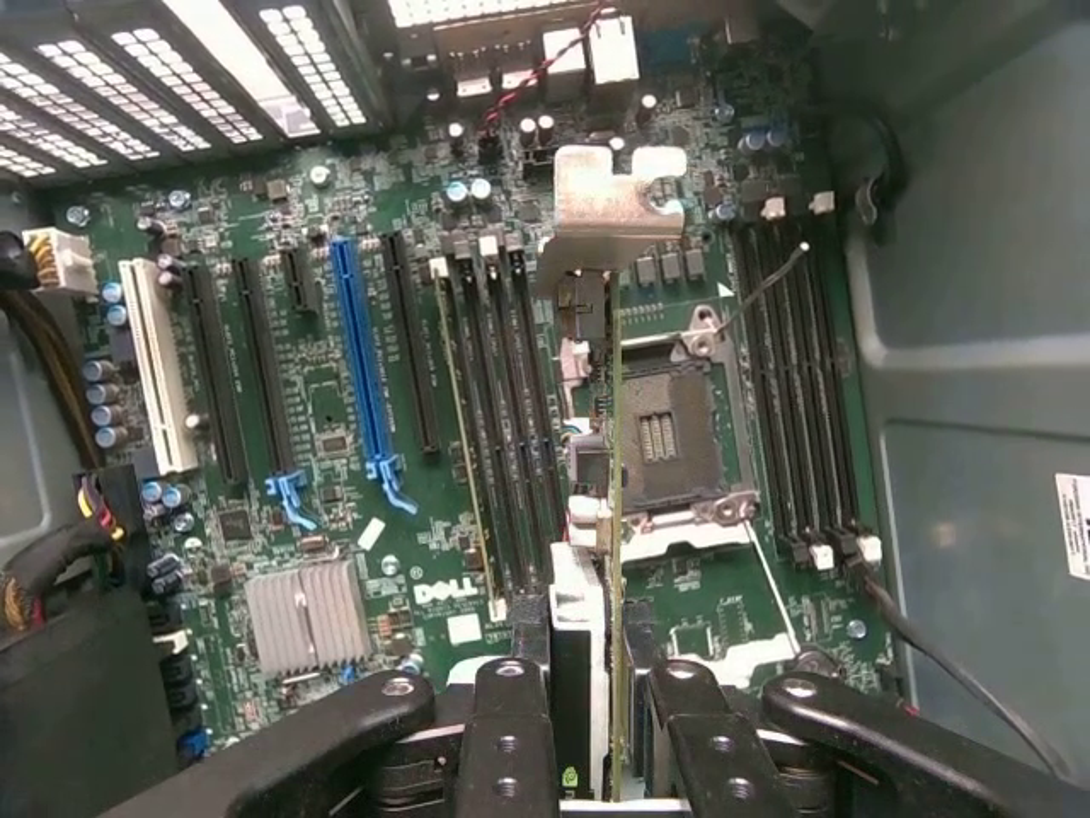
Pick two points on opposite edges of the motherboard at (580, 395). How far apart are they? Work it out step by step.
Actual span ≈ 30.8 cm
Endpoints: (134, 463), (854, 354)
Span in the image = √((854 - 134)² + (463 - 354)²) = 728 px
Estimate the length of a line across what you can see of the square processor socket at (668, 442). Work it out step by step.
Actual span ≈ 5.9 cm
Endpoints: (663, 367), (674, 506)
Span in the image = √((674 - 663)² + (506 - 367)²) = 139 px
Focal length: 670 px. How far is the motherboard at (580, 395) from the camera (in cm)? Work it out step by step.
Distance from the camera = focal length · actual span / span in the image = 670 · 30.8 / 728 = 28.3 cm
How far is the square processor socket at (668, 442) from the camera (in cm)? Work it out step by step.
Distance from the camera = focal length · actual span / span in the image = 670 · 5.9 / 139 = 28.4 cm
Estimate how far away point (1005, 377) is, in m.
0.207
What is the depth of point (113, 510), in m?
0.255
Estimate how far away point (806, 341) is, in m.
0.284
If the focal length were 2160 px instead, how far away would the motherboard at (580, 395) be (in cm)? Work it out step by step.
Distance from the camera = focal length · actual span / span in the image = 2160 · 30.8 / 728 = 91.4 cm
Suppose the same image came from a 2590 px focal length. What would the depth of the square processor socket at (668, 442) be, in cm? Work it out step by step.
Distance from the camera = focal length · actual span / span in the image = 2590 · 5.9 / 139 = 109.9 cm
